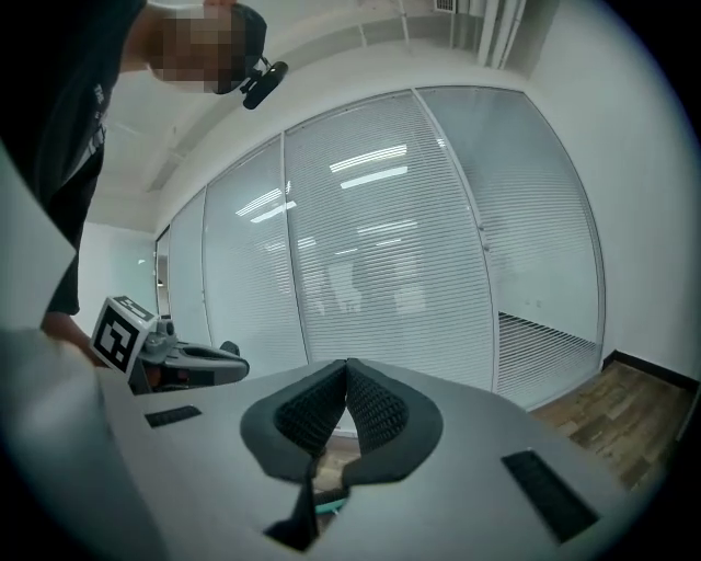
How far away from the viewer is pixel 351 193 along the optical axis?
3.115ft

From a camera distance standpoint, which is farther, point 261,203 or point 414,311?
point 261,203

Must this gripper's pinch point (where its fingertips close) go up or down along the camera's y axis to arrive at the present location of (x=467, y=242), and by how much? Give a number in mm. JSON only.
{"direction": "up", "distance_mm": 237}

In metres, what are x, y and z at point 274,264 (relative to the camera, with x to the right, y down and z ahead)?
(-0.519, -0.087, 1.077)

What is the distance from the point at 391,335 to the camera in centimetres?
87.8

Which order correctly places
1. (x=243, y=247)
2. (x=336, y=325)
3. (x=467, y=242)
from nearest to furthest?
(x=467, y=242) < (x=336, y=325) < (x=243, y=247)

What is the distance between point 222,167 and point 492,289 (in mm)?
2542

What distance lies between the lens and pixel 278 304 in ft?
3.477

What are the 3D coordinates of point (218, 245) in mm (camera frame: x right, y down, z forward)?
(-1199, -286, 1266)

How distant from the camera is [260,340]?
3.622 feet

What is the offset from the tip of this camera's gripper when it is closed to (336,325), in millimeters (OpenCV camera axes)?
(-72, 238, 858)

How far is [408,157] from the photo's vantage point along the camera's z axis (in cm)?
85.2

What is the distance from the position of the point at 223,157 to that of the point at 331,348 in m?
2.235

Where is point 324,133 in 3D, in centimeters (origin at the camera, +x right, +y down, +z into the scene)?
(-19.2, -110.0, 101.9)

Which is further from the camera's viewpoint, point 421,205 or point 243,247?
point 243,247

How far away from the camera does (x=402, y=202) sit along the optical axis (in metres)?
0.863

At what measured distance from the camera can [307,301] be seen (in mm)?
1019

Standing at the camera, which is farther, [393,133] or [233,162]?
[233,162]

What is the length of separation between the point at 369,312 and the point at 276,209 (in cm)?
95.6

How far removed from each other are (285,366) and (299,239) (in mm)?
887

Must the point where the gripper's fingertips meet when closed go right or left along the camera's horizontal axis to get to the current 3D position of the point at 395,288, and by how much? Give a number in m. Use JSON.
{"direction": "right", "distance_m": 0.255}

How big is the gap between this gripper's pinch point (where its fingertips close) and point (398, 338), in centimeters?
85.7

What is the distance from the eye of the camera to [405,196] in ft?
2.814

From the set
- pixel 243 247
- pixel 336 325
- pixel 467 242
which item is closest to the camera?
pixel 467 242

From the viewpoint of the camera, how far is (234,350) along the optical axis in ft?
2.577

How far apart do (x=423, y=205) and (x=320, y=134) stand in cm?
96.6

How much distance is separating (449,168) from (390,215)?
18.65 inches
